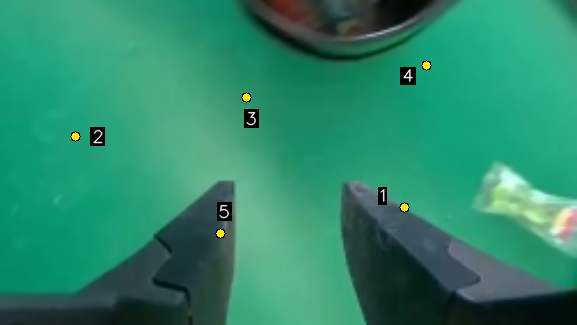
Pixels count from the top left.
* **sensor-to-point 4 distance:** 35 cm.
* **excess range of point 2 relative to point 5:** 28 cm.
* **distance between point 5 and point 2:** 33 cm.
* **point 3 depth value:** 35 cm.
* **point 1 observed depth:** 35 cm.
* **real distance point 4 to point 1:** 11 cm.
